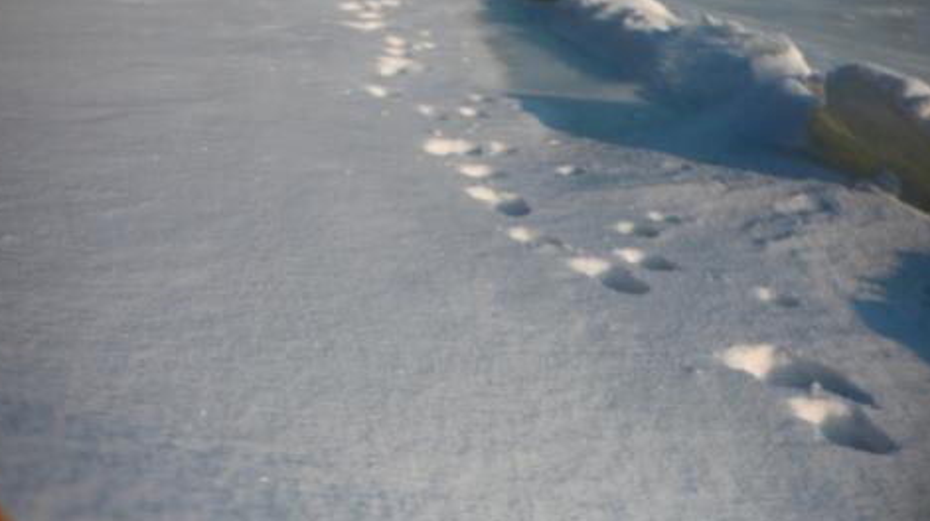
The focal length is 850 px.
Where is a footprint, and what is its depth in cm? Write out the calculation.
Pixel: (790, 372)
Endpoints: (723, 352), (873, 399)
Span in pixels = sqrt((873 - 723)^2 + (399 - 352)^2) = 157 px
Real span ≈ 17.0 cm
Distance = focal length * real span / span in pixels = 850 * 17.0 / 157 = 92.0 cm
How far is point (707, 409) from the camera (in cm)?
84.0
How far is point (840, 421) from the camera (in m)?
0.858
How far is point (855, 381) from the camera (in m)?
0.910
